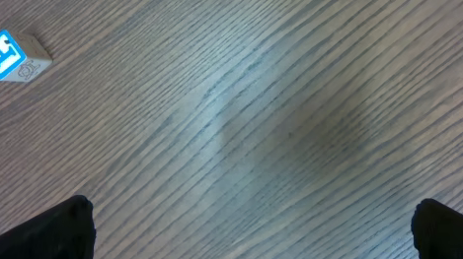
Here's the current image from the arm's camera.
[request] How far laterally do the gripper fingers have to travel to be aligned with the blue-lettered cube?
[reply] 194 millimeters to the left
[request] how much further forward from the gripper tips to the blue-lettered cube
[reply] Around 166 millimeters
